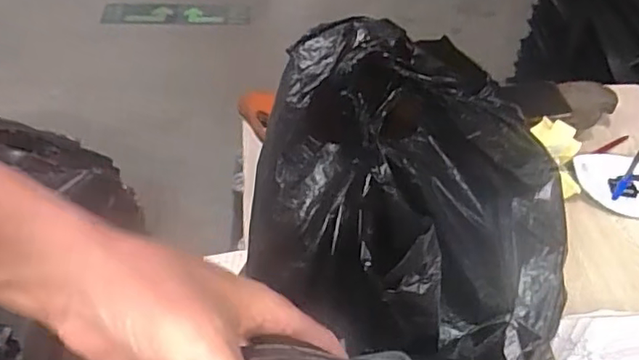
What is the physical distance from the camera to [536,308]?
532 mm

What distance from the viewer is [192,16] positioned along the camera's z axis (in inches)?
93.38

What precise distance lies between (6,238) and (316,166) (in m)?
0.210

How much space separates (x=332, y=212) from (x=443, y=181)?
98mm

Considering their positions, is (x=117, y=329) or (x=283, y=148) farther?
(x=283, y=148)

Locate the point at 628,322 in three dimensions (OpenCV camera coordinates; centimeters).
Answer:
(36.5, 16.8, 63.5)

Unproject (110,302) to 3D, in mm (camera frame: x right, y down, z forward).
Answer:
(-81, 48, 229)

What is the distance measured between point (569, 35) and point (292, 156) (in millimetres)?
1208

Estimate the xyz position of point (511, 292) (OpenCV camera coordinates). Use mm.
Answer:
(185, 108, 529)

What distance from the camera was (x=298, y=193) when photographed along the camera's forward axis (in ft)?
1.389

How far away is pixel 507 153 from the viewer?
0.490 m

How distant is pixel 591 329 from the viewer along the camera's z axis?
62.4 cm

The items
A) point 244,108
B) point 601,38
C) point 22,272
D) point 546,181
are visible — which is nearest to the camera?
point 22,272

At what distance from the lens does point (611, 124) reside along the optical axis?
2.837 feet

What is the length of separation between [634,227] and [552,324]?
0.293m

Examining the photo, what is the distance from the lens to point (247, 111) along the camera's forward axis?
2.750 feet

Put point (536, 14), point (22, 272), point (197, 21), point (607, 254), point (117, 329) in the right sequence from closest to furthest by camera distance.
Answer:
point (117, 329) < point (22, 272) < point (607, 254) < point (536, 14) < point (197, 21)

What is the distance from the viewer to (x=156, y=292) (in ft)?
0.754

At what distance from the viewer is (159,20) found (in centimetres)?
234.6

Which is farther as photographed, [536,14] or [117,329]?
[536,14]

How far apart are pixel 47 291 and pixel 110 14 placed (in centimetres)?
245.7

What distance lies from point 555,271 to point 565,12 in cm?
102.6
